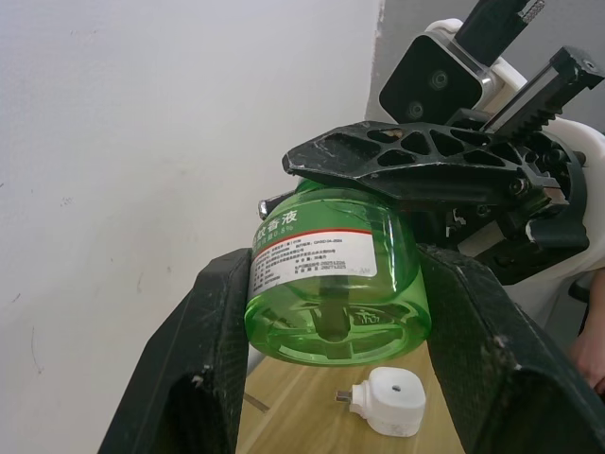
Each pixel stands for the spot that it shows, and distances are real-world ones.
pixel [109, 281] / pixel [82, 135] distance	11 cm
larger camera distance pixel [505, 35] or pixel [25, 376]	pixel [25, 376]
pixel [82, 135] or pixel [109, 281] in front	pixel [82, 135]
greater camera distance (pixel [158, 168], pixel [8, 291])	pixel [158, 168]
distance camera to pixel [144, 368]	6 cm
